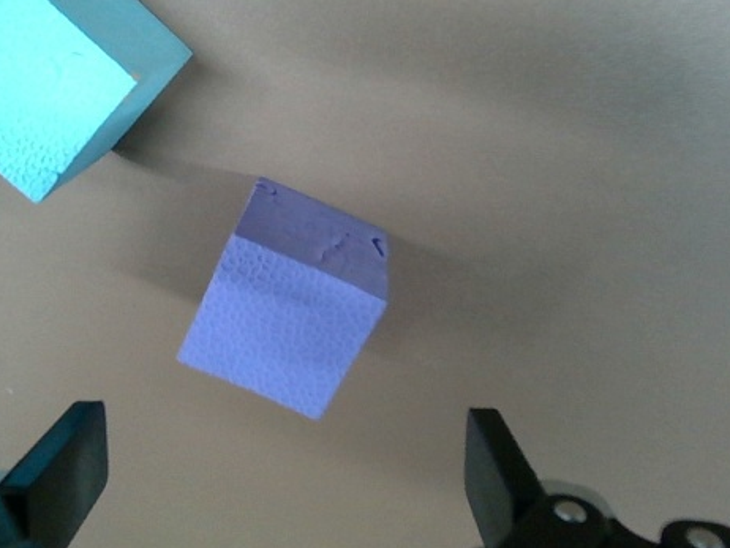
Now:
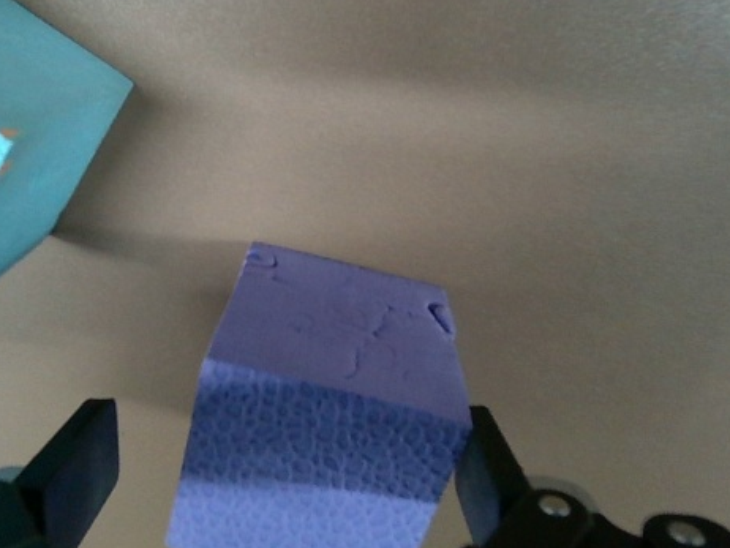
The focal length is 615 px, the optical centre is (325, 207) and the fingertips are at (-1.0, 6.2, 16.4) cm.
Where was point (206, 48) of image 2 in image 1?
[247, 37]
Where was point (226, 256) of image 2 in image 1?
[236, 184]
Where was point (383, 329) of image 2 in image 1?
[341, 244]
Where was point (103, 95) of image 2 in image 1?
[176, 59]
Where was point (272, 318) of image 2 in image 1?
[272, 222]
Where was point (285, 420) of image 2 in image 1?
[274, 282]
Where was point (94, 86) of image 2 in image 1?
[171, 52]
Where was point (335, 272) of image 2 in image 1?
[314, 206]
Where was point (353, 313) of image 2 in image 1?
[323, 231]
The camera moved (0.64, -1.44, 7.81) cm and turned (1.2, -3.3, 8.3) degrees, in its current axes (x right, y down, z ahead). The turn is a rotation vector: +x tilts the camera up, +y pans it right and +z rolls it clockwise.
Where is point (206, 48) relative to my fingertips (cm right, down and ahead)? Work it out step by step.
In image 1: (247, 37)
Lens distortion: small
Without the rotation = (247, 37) rotated by (-1.2, 3.3, -8.3) degrees = (261, 62)
Shift in x = 261 − 206 = 55 px
Pixels from centre = 261 − 325 = -64 px
Depth = (focal length × move right − pixels from centre × move ahead) ÷ shift = (615 × 0.64 − (-64) × 7.81) ÷ 55 = (393.6 − (-499.84)) ÷ 55 = 893.44 ÷ 55 = 16.2 cm
Right of the camera = (x − centre x) × depth ÷ focal length = (206 − 325) × 16.2 ÷ 615 = -3.1 cm
Down from the camera = (y − centre y) × depth ÷ focal length = (48 − 207) × 16.2 ÷ 615 = -4.2 cm
From the fingertips = (right, down, depth) − fingertips = (-3.1, -4.2, 16.2) − (-1.0, 6.2, 16.4) = (-2.1, -10.4, -0.2) cm
If I closed now, would that point be between the fingertips? no
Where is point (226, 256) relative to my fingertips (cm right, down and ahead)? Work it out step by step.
In image 1: (236, 184)
Lens distortion: small
Without the rotation = (236, 184) rotated by (-1.2, 3.3, -8.3) degrees = (270, 207)
Shift in y = 207 − 256 = -49 px
Pixels from centre = 207 − 207 = 0 px
Depth = (focal length × move down − pixels from centre × move ahead) ÷ shift = (615 × (-1.44) − 0 × 7.81) ÷ (-49) = (-885.6 − 0) ÷ (-49) = -885.6 ÷ (-49) = 18.1 cm
Right of the camera = (x − centre x) × depth ÷ focal length = (226 − 325) × 18.1 ÷ 615 = -2.9 cm
Down from the camera = (y − centre y) × depth ÷ focal length = (256 − 207) × 18.1 ÷ 615 = 1.4 cm
From the fingertips = (right, down, depth) − fingertips = (-2.9, 1.4, 18.1) − (-1.0, 6.2, 16.4) = (-1.9, -4.8, 1.7) cm
If I closed now, would that point be between the fingertips? no
